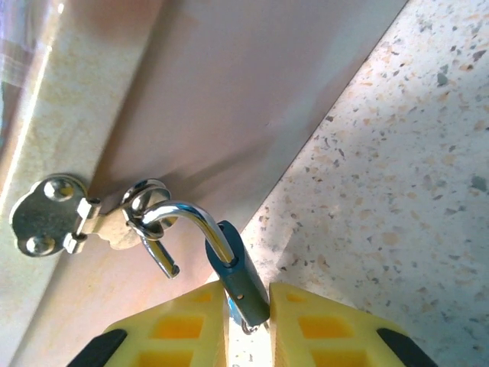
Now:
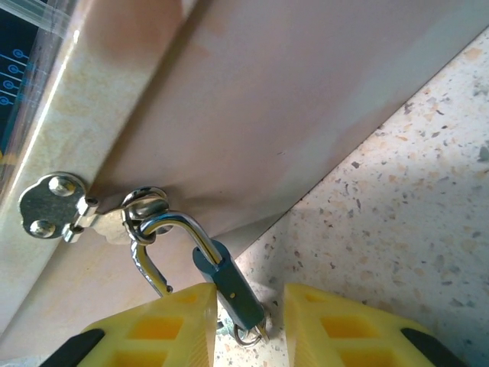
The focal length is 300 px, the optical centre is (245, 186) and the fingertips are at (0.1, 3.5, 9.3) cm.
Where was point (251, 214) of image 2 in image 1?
[247, 189]
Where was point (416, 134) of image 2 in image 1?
[379, 77]
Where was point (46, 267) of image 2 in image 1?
[47, 292]
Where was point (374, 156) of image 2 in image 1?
[345, 106]
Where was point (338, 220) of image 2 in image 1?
[326, 173]
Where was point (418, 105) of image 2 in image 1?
[374, 51]
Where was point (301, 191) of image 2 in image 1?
[289, 158]
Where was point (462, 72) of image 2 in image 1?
[406, 14]
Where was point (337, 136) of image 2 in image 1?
[315, 98]
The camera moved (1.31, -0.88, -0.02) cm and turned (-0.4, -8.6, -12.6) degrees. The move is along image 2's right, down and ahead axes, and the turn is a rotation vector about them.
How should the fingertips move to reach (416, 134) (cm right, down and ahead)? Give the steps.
Same point in image 1: (379, 77)
Lens distortion: small
Corrected for the turn = (379, 77) rotated by (0.4, 8.6, 12.6) degrees = (461, 105)
Parallax in x = 461 − 416 = 45 px
Pixels from centre = 461 − 245 = 216 px
Depth = (focal length × move right − pixels from centre × move ahead) ÷ parallax = (300 × 1.31 − 216 × (-0.02)) ÷ 45 = (393 − (-4.32)) ÷ 45 = 397.32 ÷ 45 = 8.8 cm
Right of the camera = (x − centre x) × depth ÷ focal length = (416 − 245) × 8.8 ÷ 300 = 5.0 cm
Down from the camera = (y − centre y) × depth ÷ focal length = (134 − 186) × 8.8 ÷ 300 = -1.5 cm
From the fingertips = (right, down, depth) − fingertips = (5.0, -1.5, 8.8) − (0.1, 3.5, 9.3) = (4.9, -5.0, -0.5) cm
Between the fingers? no
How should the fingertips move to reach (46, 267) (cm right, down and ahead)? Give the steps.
Same point in image 1: (47, 292)
Lens distortion: small
Corrected for the turn = (47, 292) rotated by (0.4, 8.6, 12.6) degrees = (90, 244)
Parallax in x = 90 − 46 = 44 px
Pixels from centre = 90 − 245 = -155 px
Depth = (focal length × move right − pixels from centre × move ahead) ÷ parallax = (300 × 1.31 − (-155) × (-0.02)) ÷ 44 = (393 − 3.1) ÷ 44 = 389.9 ÷ 44 = 8.9 cm
Right of the camera = (x − centre x) × depth ÷ focal length = (46 − 245) × 8.9 ÷ 300 = -5.9 cm
Down from the camera = (y − centre y) × depth ÷ focal length = (267 − 186) × 8.9 ÷ 300 = 2.4 cm
From the fingertips = (right, down, depth) − fingertips = (-5.9, 2.4, 8.9) − (0.1, 3.5, 9.3) = (-6.0, -1.1, -0.4) cm
Between the fingers? no
